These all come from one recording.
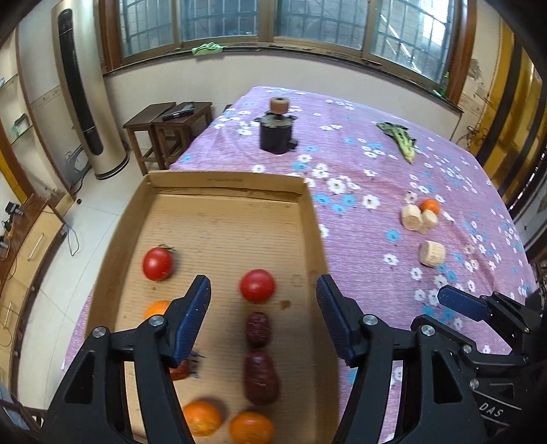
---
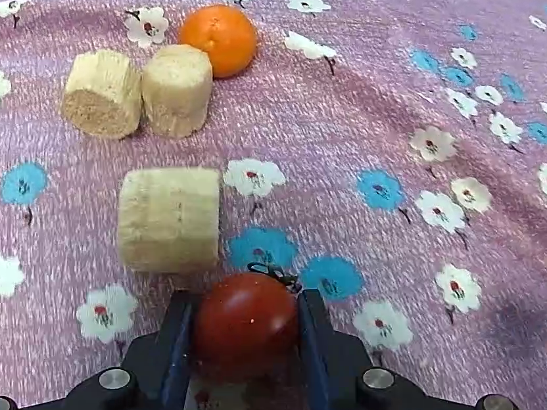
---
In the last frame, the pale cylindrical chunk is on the left.
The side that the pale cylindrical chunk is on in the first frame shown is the right.
